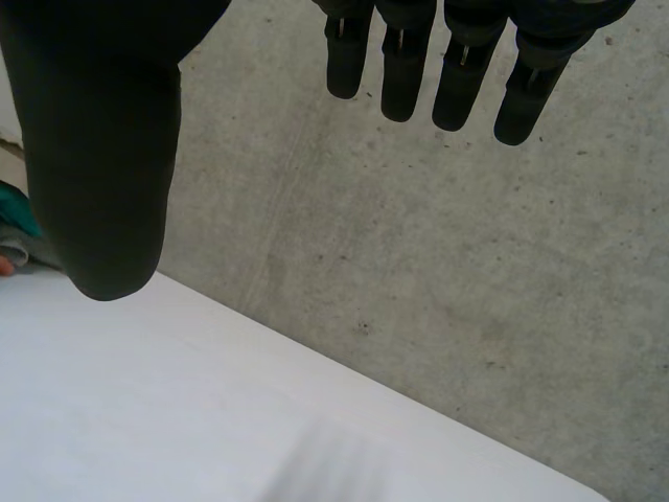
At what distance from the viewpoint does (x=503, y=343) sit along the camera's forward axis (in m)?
0.627

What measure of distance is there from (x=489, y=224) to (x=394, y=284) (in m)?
0.173

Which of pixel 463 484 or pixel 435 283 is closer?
pixel 463 484

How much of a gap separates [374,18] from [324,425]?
0.597m

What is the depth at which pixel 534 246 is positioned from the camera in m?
0.606

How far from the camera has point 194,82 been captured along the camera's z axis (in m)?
0.733

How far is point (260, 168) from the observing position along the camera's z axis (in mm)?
712

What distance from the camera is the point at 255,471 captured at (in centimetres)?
38.2

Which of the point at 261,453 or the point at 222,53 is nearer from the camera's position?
the point at 261,453

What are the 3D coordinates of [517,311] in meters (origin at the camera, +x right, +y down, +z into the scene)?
(0.282, 0.096, 0.618)

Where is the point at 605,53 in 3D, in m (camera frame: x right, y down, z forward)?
(0.380, -0.268, 0.564)

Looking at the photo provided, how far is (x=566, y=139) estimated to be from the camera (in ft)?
1.917

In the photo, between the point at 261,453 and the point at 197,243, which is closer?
the point at 261,453

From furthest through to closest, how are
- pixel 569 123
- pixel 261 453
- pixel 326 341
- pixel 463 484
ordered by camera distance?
pixel 326 341, pixel 569 123, pixel 463 484, pixel 261 453

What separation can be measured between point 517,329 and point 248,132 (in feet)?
1.781

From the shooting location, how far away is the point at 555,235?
59.7cm

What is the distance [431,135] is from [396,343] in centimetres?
33.4

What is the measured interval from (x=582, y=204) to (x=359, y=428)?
0.440 meters

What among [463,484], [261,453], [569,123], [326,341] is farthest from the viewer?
[326,341]

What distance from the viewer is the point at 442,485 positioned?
468 mm

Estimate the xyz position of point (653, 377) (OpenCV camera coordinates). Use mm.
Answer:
(456, 183, 576)

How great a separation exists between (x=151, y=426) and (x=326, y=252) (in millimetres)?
381

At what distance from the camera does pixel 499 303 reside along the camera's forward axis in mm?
624
